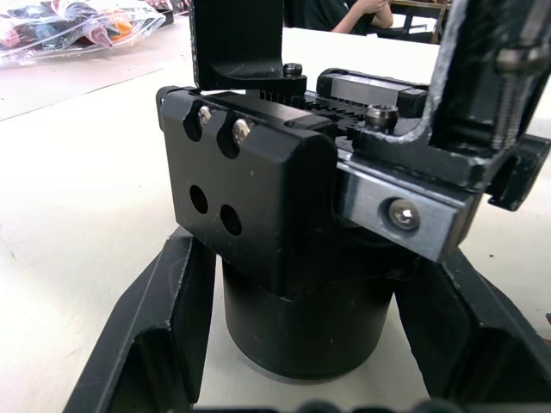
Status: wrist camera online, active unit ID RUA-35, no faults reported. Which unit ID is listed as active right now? RUA-35
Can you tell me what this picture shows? A black mechanical gripper-like device with silver screws stands on a pale tabletop, with a clear bag of colourful items and part of a person in the background.
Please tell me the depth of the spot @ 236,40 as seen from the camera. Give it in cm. 7.9
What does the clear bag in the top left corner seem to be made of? Clear plastic
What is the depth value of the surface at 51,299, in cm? 10.4
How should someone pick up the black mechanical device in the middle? Hold its solid body, avoiding moving parts
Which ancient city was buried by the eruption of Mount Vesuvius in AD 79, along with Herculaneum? Pompeii
